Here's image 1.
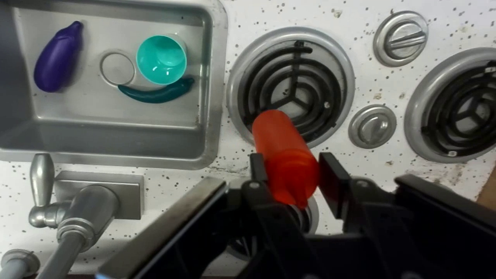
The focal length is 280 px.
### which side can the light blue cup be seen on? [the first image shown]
left

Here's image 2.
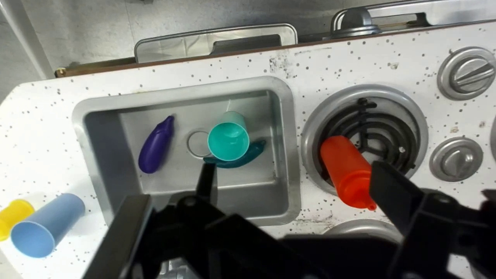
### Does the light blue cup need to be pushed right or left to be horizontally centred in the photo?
right

